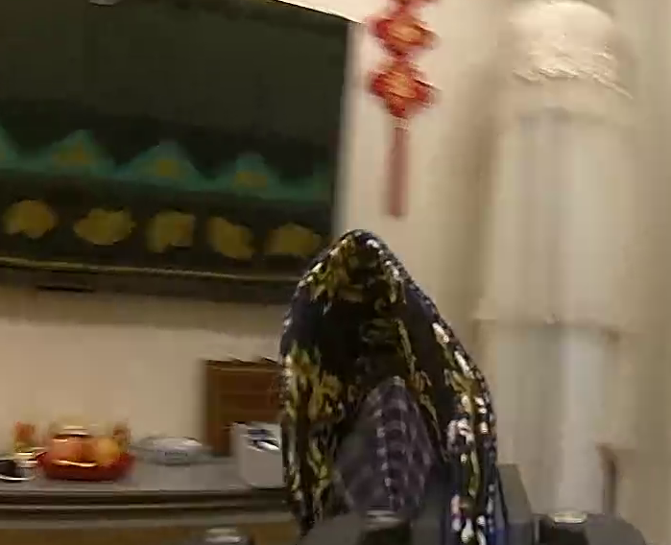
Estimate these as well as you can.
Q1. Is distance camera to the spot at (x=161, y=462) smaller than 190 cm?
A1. yes

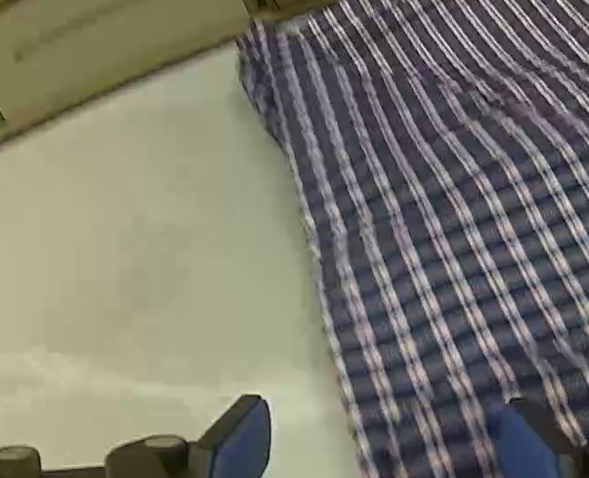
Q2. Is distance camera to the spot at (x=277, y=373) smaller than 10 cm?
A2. no

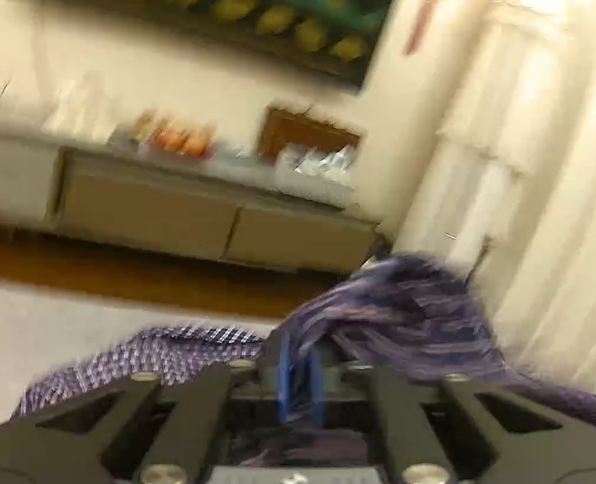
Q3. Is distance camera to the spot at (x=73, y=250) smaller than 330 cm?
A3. yes

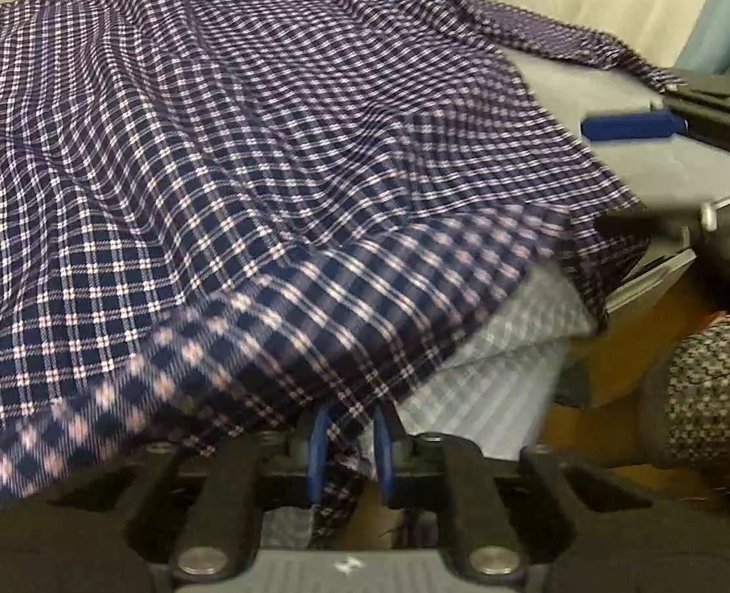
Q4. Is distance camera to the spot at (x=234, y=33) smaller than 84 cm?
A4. yes

